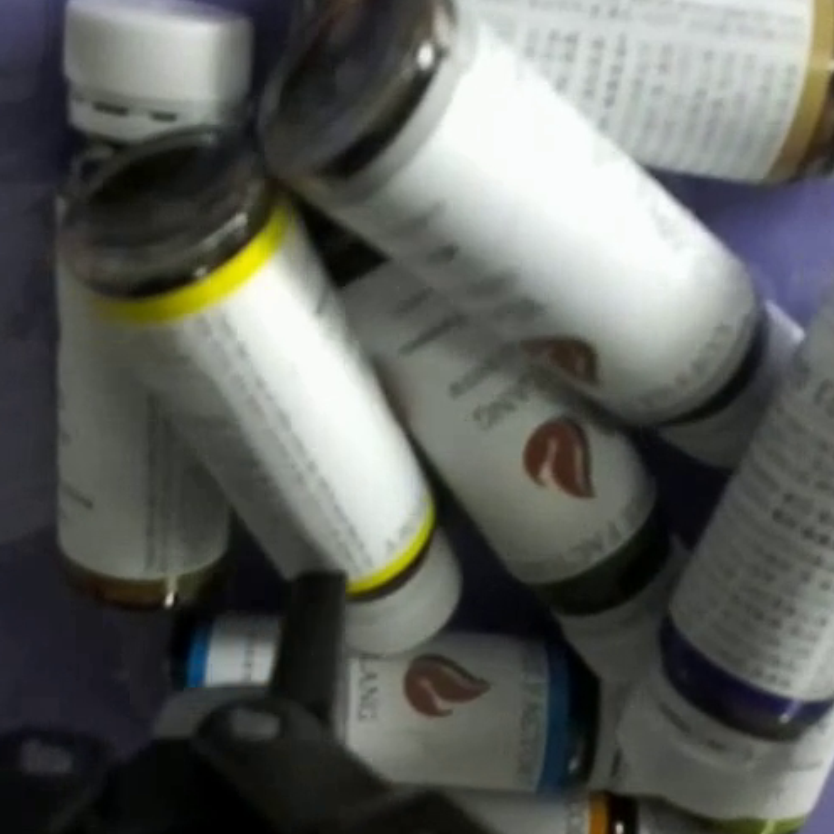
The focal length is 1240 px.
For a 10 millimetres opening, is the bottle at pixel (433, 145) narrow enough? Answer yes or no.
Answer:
no
